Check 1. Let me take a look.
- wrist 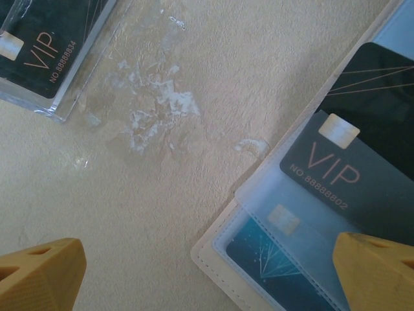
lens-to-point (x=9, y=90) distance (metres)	0.127
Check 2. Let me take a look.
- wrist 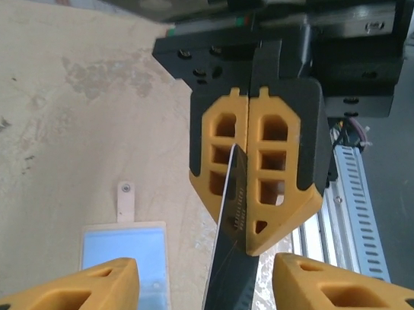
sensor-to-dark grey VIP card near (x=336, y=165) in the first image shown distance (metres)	0.101
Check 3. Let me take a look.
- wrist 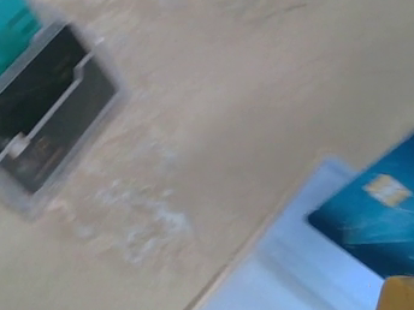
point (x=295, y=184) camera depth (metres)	0.295
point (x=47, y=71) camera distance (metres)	0.256
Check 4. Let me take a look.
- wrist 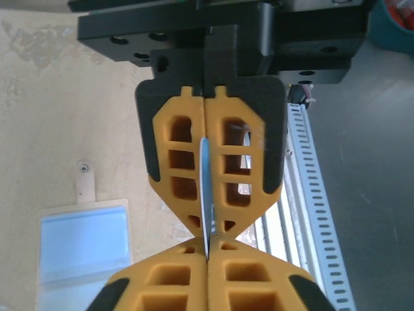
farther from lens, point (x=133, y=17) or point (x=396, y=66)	point (x=396, y=66)
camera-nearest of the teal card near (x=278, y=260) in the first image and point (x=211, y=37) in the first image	teal card near (x=278, y=260) in the first image
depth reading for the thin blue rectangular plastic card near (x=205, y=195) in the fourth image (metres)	0.087
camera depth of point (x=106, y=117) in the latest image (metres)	0.380
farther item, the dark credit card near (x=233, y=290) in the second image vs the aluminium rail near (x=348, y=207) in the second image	aluminium rail
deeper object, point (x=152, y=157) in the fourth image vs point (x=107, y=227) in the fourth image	point (x=107, y=227) in the fourth image
